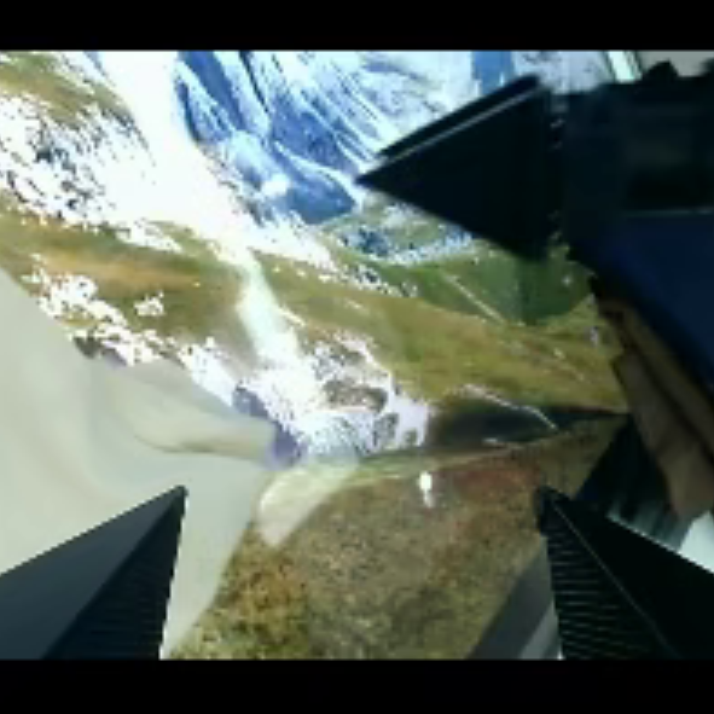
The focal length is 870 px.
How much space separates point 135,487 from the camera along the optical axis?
38.5 centimetres

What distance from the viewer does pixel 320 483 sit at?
0.470m

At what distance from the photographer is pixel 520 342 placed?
62.8 cm

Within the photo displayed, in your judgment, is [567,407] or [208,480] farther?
[567,407]

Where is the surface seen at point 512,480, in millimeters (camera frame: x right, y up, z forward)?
(106, -84, 595)

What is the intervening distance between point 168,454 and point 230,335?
7.2 centimetres

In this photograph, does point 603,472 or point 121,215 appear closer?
point 121,215

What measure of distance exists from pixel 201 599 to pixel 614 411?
42.0 cm

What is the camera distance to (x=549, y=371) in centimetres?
65.0

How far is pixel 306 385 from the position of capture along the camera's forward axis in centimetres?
47.3

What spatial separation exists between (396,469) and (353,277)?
116mm

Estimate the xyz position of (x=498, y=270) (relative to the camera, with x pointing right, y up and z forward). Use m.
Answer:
(0.101, 0.062, 0.623)

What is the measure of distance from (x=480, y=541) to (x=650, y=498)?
24.0cm

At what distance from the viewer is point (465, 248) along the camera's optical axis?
0.600 m

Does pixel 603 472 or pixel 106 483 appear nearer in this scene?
pixel 106 483

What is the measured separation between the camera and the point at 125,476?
1.254 ft

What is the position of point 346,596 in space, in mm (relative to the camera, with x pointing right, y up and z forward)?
(-6, -130, 471)

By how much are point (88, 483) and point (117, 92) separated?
18.5cm

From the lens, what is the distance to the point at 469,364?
58.0 centimetres

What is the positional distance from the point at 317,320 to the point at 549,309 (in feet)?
0.804

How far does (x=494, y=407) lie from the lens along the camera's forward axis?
0.593m
